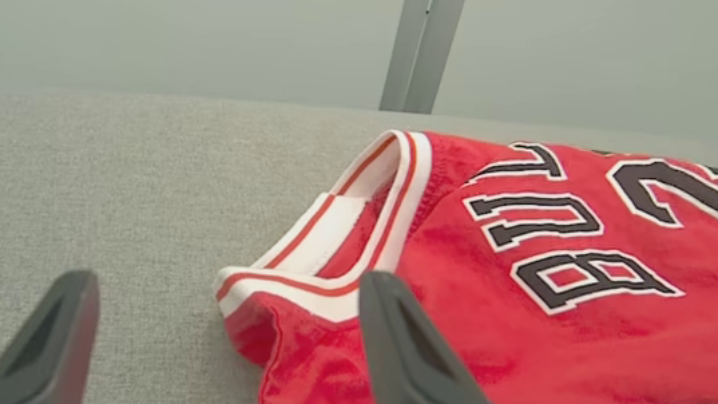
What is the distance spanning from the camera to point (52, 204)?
32.2cm

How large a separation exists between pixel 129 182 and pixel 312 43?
516mm

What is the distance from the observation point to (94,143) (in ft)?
1.282

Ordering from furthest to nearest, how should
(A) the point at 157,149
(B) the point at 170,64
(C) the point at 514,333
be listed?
(B) the point at 170,64
(A) the point at 157,149
(C) the point at 514,333

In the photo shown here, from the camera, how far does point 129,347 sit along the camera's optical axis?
9.80 inches

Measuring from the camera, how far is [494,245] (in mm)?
299

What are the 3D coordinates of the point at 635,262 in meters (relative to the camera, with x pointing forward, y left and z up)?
(0.314, -0.117, -0.027)

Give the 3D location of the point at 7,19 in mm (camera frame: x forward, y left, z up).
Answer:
(715, 408, 220)

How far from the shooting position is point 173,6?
30.03 inches

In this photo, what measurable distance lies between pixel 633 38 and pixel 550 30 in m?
0.113

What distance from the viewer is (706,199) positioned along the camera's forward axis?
0.343m

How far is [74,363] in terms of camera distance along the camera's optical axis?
82 mm

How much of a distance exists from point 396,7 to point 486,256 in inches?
23.61

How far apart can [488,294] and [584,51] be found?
0.723 m

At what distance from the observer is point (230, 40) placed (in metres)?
0.802

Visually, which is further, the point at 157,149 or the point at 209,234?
the point at 157,149

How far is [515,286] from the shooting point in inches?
11.49

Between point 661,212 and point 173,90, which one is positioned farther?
point 173,90

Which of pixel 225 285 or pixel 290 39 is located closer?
pixel 225 285

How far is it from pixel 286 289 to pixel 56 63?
0.654 m

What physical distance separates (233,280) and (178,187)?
5.75 inches

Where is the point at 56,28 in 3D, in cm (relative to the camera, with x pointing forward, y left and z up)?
(73.6, 35.5, 21.0)

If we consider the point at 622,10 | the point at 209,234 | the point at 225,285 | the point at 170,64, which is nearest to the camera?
the point at 225,285
